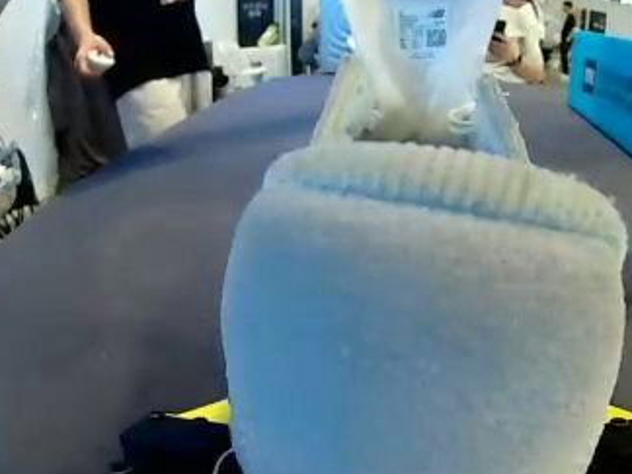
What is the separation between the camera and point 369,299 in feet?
0.17

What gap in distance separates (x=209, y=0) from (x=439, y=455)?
471.5cm

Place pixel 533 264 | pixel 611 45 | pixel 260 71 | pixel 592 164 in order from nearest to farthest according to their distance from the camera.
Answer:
1. pixel 533 264
2. pixel 592 164
3. pixel 611 45
4. pixel 260 71

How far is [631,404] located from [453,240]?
0.15 metres

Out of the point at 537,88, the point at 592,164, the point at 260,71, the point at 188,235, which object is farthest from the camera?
the point at 260,71

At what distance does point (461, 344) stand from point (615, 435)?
0.158ft

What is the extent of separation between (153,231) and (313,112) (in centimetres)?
35.4

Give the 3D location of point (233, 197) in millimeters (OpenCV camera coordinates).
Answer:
(-70, -32, 337)

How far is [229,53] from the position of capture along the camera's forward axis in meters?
4.20

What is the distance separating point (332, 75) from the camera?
0.92 m

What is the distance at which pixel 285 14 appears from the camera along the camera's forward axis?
3.94 metres

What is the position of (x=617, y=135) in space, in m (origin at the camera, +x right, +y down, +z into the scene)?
(0.370, -0.134, 0.402)

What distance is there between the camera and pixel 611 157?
0.37 m

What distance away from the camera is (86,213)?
1.143 ft

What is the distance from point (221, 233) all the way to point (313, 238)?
24.0 centimetres

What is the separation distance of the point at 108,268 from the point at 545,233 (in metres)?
0.28

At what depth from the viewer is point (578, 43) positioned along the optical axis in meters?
0.52

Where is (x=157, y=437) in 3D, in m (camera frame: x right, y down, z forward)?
(-0.034, 0.039, 0.071)

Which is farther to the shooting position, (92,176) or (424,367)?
(92,176)

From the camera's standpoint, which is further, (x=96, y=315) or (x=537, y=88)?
(x=537, y=88)

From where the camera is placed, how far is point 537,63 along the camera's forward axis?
54.09 inches

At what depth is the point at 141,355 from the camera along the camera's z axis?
18.5cm

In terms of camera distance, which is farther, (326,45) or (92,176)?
(326,45)
